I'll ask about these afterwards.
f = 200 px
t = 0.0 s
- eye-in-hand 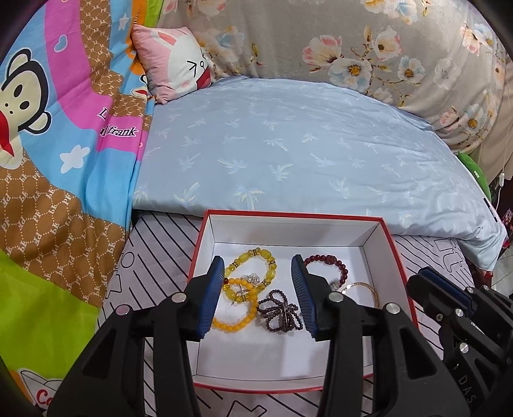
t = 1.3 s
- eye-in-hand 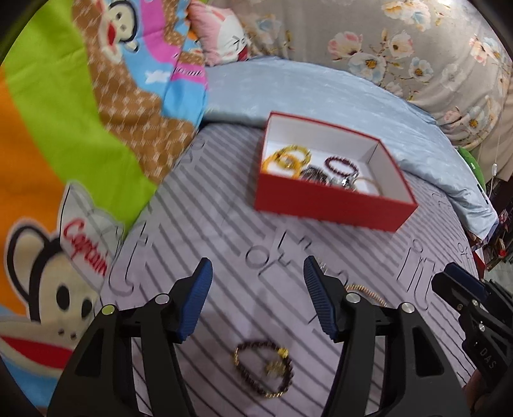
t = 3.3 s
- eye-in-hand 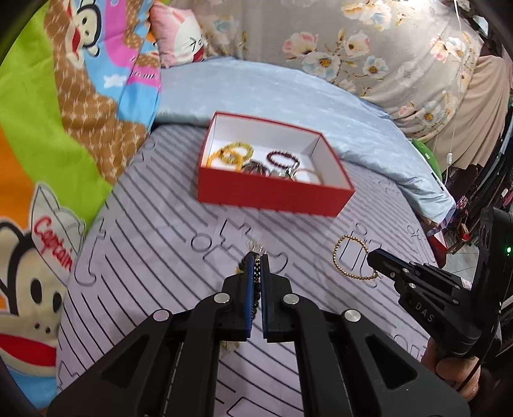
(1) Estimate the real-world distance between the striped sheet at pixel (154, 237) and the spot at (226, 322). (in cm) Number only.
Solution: 19.1
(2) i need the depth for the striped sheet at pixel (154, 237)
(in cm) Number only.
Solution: 21.9
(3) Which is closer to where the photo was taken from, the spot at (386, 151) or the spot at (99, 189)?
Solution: spot at (99, 189)
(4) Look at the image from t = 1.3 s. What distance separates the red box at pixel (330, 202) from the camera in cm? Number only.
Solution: 22.6
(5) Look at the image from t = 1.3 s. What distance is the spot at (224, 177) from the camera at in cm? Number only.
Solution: 28.8
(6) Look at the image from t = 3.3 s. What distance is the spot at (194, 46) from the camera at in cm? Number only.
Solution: 66.5
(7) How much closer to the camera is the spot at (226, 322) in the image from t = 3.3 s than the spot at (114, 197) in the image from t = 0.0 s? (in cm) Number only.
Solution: 18.6
